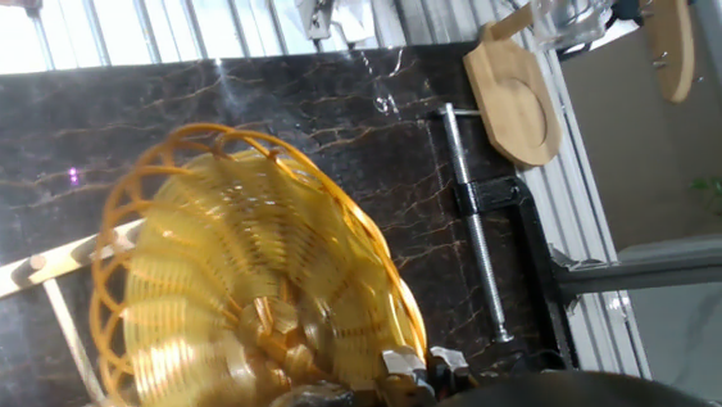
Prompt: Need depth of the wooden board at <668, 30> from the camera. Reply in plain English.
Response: The depth of the wooden board at <668, 30> is 55.7 cm.

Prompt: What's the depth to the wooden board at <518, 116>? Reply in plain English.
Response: From where the picture was taken, the wooden board at <518, 116> is about 75.8 cm away.

